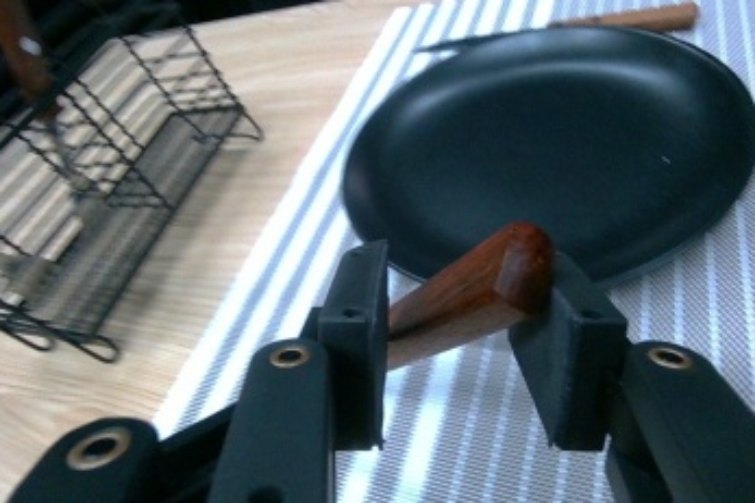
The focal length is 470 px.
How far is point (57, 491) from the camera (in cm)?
4.9
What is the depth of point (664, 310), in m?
0.202
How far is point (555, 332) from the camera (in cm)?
8.0
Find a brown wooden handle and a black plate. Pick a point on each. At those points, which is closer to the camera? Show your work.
Brown wooden handle: pixel (490, 290), depth ~ 8.5 cm
Black plate: pixel (579, 131), depth ~ 27.2 cm
Comparison: 8.5 < 27.2
Answer: brown wooden handle
